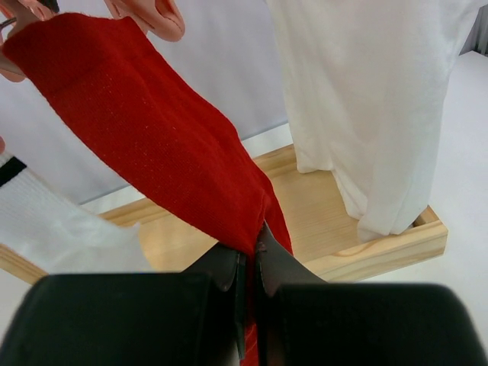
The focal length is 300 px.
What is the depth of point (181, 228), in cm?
52.2
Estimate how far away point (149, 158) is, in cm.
9.6
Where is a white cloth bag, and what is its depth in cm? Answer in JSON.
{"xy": [367, 64], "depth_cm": 24.1}
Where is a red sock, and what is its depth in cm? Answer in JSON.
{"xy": [97, 70], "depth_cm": 9.0}
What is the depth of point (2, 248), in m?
0.393
